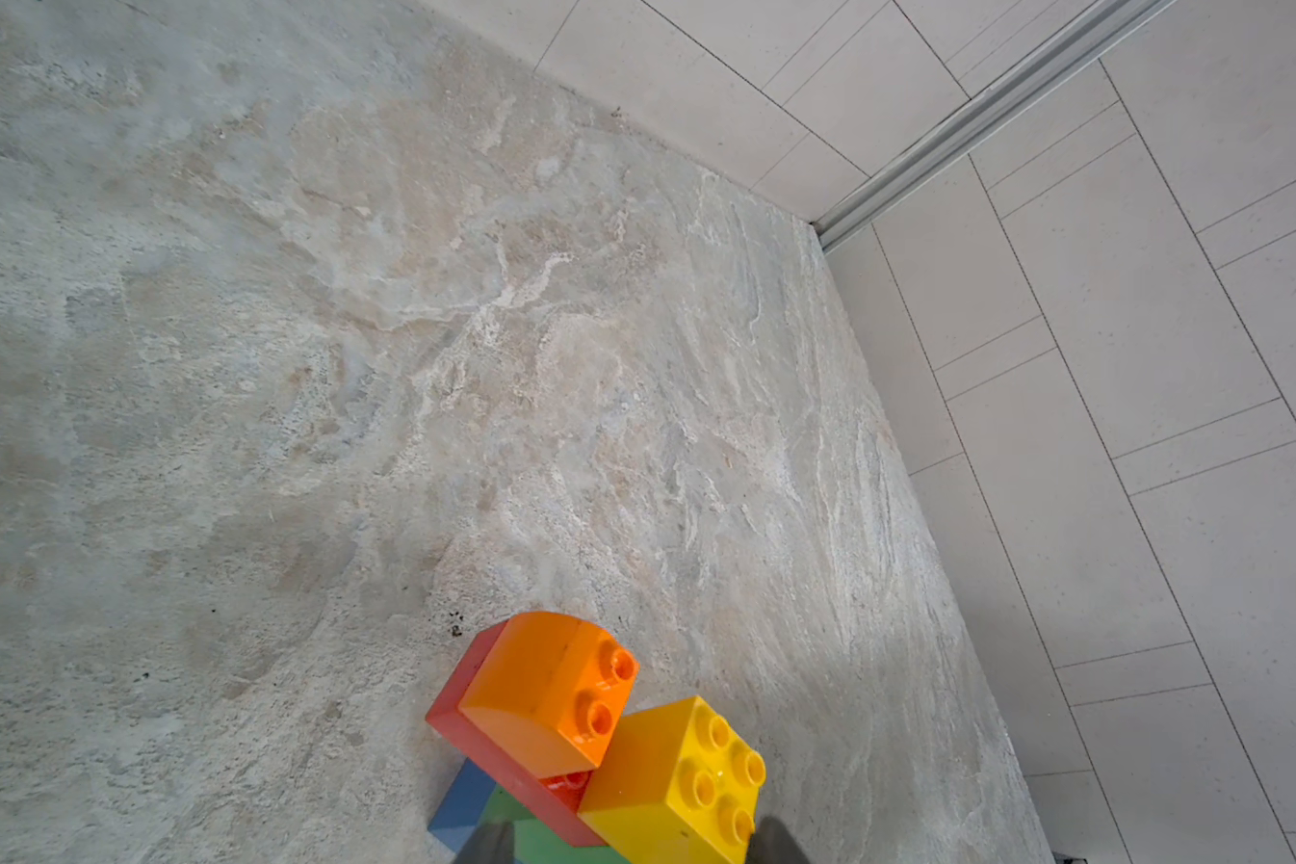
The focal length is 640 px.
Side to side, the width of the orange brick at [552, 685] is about 3.9 centimeters.
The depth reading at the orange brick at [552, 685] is 16.7 centimeters.
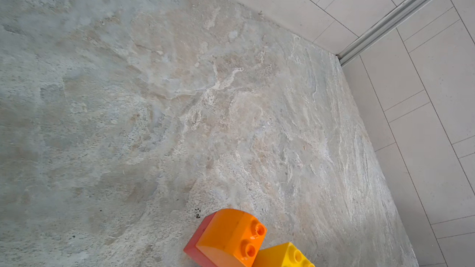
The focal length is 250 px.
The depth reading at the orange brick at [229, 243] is 16.0 centimeters.
